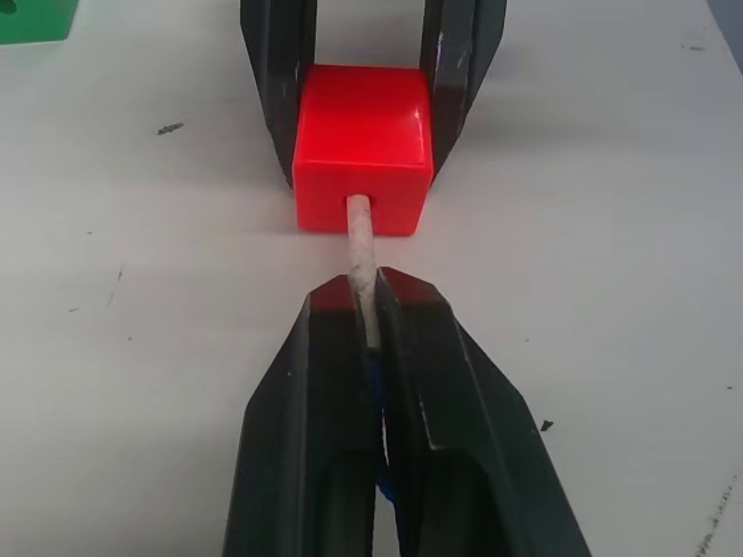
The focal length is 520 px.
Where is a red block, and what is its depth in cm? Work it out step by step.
Location: (364, 122)
Edge pixels: (297, 147), (432, 153)
Size in pixels = sqrt((432 - 297)^2 + (153 - 147)^2) = 135 px
True size ≈ 2.8 cm
Depth = focal length * true size / size in pixels = 520 * 2.8 / 135 = 10.8 cm
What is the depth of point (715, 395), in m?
0.105
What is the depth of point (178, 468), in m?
0.102
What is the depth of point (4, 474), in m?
0.103
